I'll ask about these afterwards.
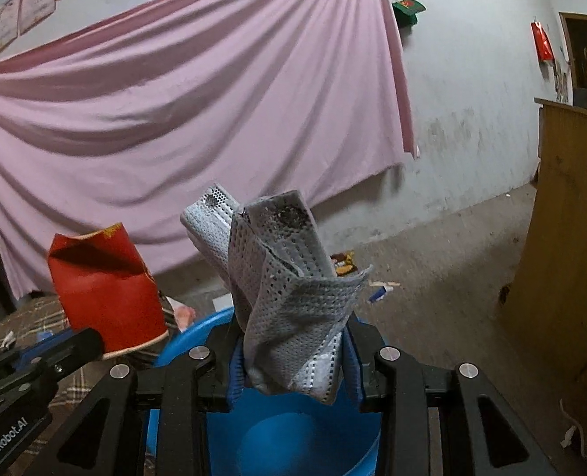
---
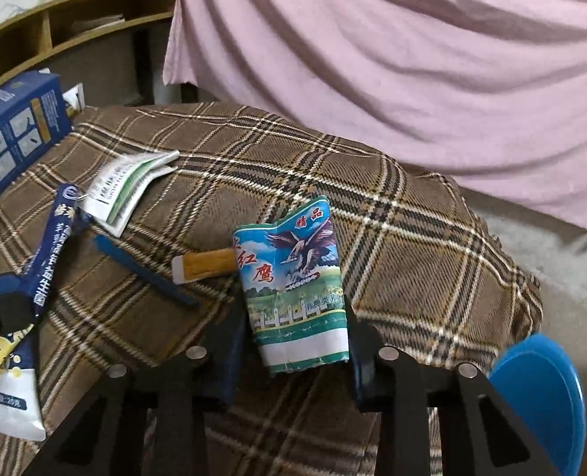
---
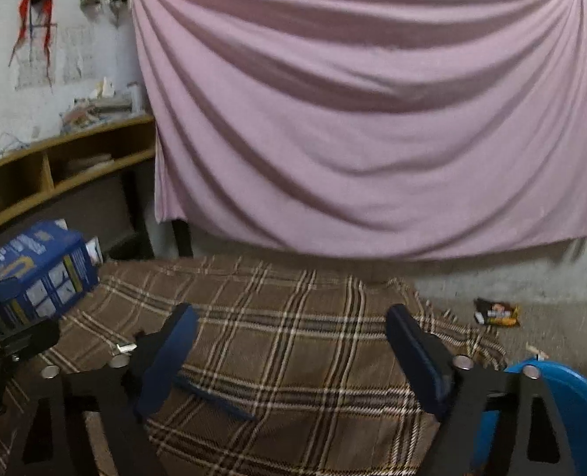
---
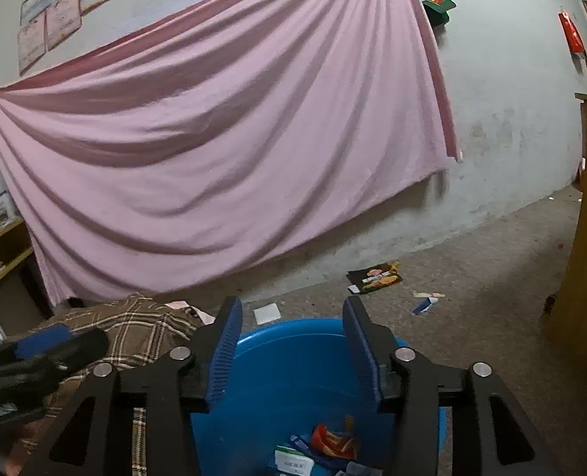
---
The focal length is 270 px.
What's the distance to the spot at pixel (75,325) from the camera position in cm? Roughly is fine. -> 28 cm
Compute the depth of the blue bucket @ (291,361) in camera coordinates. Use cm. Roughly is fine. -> 33 cm
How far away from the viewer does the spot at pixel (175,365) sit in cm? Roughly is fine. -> 7 cm
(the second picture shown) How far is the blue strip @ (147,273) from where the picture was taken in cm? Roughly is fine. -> 13 cm
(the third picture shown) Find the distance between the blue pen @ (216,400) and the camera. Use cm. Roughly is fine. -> 17 cm
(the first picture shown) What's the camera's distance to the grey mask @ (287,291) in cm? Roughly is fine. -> 7 cm
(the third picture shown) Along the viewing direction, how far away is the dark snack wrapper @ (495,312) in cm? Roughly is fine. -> 82 cm
